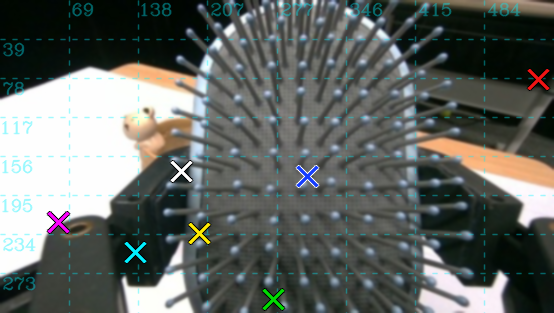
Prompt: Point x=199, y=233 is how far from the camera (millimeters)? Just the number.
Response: 78

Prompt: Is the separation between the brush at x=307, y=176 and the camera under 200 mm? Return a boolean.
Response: true

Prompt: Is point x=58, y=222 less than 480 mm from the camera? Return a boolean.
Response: true

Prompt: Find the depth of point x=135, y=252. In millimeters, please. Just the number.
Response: 69

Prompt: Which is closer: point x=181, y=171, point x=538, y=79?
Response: point x=181, y=171

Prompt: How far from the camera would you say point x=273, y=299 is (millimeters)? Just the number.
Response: 83

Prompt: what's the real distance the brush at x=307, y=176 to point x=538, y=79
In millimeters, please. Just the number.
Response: 1738

